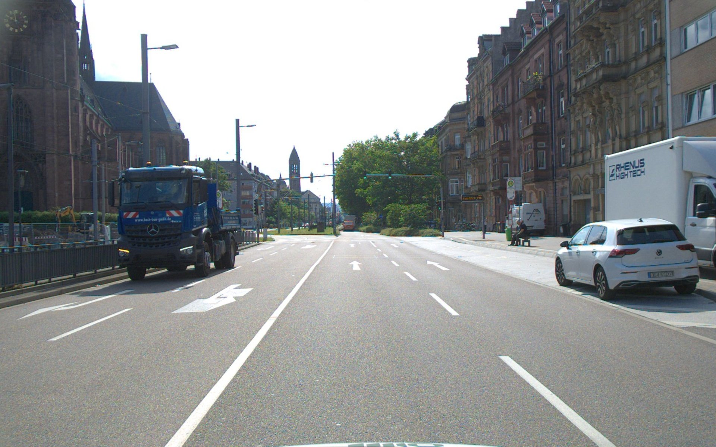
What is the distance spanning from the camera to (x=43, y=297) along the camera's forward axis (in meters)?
14.2

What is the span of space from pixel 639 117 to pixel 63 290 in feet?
100

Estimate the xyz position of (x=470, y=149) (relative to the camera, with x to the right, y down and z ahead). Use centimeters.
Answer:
(1382, -878, 7826)

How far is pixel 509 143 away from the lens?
59.5 meters

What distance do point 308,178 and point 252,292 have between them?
4185 cm

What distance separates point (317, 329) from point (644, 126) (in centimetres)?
3069

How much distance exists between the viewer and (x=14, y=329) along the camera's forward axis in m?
9.95

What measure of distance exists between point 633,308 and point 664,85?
80.5 feet

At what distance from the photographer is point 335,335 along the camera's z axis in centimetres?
827

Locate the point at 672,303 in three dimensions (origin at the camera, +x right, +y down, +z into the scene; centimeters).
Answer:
(556, 142, 1084)

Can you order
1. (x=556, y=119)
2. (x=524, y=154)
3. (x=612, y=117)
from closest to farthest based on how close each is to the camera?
(x=612, y=117)
(x=556, y=119)
(x=524, y=154)

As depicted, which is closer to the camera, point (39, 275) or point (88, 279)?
point (39, 275)

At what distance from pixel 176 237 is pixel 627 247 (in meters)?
13.2

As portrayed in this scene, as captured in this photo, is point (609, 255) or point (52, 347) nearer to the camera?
point (52, 347)

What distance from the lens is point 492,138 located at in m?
67.3

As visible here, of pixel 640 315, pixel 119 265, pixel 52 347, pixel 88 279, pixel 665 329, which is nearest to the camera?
pixel 52 347

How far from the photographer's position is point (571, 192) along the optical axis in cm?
4479

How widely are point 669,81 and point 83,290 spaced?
1124 inches

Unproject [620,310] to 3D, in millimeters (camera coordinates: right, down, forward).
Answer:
(4462, 1503, 10476)

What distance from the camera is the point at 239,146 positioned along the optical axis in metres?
45.3

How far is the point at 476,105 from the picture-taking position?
240 feet

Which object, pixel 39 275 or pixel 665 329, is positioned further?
pixel 39 275

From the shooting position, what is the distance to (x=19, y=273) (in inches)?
568
